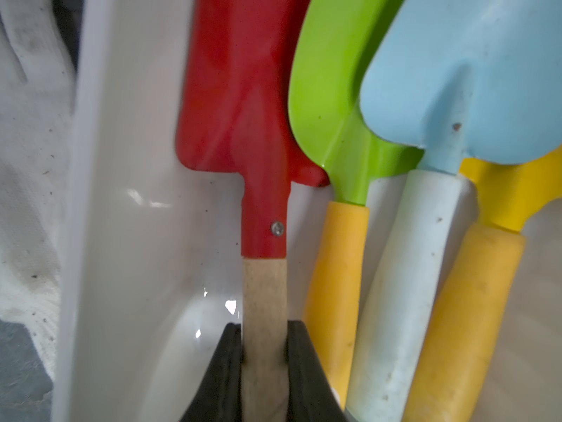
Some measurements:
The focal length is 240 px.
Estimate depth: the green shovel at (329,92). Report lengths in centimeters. around 8.9cm
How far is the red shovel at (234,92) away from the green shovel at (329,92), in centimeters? around 3.6cm
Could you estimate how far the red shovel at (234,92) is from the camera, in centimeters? around 8.5cm
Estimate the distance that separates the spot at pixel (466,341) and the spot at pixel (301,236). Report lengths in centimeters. around 7.5cm
